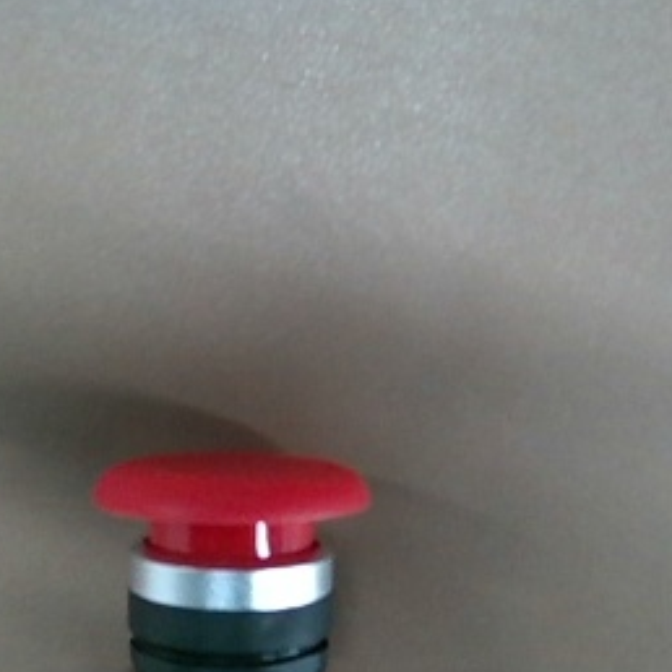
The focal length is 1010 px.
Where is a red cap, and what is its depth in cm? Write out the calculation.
Pixel: (220, 506)
Edge pixels: (108, 510), (358, 510)
Apparent size = 358 - 108 = 250 px
True size ~ 3.4 cm
Depth = focal length * true size / apparent size = 1010 * 3.4 / 250 = 13.7 cm
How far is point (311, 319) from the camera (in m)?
0.156
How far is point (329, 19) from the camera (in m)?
0.147
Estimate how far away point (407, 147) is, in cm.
15.0
